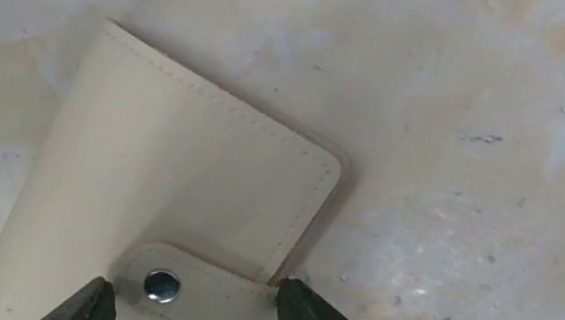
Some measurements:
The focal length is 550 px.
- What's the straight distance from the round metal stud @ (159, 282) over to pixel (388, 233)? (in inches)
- 2.6in
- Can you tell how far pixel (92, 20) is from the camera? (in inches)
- 6.1in
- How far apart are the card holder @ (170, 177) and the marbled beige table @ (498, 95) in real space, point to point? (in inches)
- 3.5in
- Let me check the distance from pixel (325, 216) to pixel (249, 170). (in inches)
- 1.1in
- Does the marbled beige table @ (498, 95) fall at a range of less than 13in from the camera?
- Yes
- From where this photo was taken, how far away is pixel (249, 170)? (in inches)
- 5.9in
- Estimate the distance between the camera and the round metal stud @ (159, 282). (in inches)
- 6.0in
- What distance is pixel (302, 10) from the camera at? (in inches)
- 6.0in
